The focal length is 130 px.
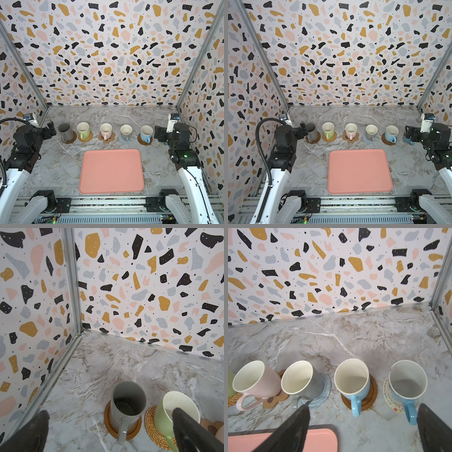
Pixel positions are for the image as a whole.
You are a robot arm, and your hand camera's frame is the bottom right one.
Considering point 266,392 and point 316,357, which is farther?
point 316,357

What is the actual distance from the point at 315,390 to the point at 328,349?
0.175 meters

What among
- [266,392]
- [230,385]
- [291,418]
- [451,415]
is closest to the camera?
[291,418]

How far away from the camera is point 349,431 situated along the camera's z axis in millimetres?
327

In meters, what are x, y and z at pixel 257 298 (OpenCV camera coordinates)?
(-0.359, -0.177, 0.649)

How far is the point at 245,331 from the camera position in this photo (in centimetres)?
71.4

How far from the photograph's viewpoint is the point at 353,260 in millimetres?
462

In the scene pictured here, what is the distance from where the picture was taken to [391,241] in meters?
0.396

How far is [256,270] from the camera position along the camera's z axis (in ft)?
1.807

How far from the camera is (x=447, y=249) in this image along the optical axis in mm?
374

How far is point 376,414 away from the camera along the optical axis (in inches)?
12.88

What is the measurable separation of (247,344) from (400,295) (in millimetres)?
715

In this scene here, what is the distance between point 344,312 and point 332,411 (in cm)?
41.2

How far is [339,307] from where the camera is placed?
2.050 feet

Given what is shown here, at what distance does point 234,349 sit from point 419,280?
84.5cm

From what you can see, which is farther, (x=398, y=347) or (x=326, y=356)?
(x=326, y=356)

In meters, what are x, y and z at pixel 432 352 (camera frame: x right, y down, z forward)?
(0.306, 0.040, 0.370)
